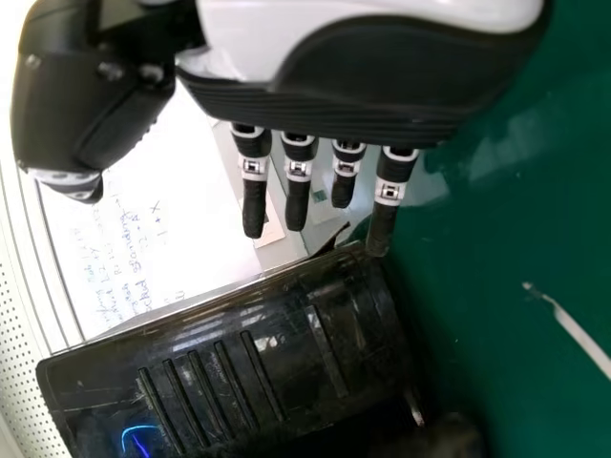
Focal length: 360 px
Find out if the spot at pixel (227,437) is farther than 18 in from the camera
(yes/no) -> No
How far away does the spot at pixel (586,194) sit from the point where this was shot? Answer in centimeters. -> 8.9 cm
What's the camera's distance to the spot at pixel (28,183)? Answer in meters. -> 0.589 m
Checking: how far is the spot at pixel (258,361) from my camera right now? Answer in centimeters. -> 20.9 cm
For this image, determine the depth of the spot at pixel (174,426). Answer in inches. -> 7.4 in
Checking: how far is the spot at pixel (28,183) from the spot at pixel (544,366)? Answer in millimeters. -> 877 mm
